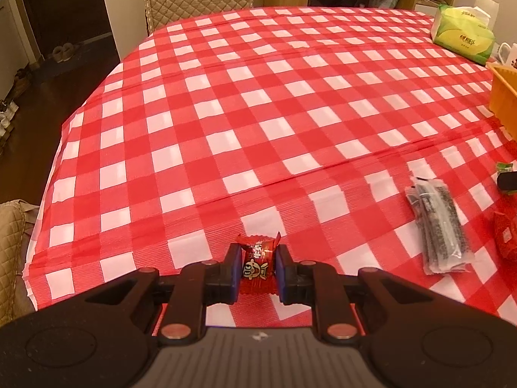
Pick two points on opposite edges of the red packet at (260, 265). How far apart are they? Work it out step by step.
Actual size ≈ 3.1 cm
Edges: (258, 235), (262, 294)
Size in the image = sqrt((262 - 258)^2 + (294 - 235)^2) = 59 px
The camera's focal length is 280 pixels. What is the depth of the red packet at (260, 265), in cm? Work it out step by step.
Depth = focal length * actual size / size in the image = 280 * 3.1 / 59 = 14.7 cm
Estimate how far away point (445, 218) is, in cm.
18.9
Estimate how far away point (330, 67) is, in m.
0.360
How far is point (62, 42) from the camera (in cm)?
210.2
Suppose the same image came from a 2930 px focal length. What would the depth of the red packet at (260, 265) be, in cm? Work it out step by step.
Depth = focal length * actual size / size in the image = 2930 * 3.1 / 59 = 153.9 cm
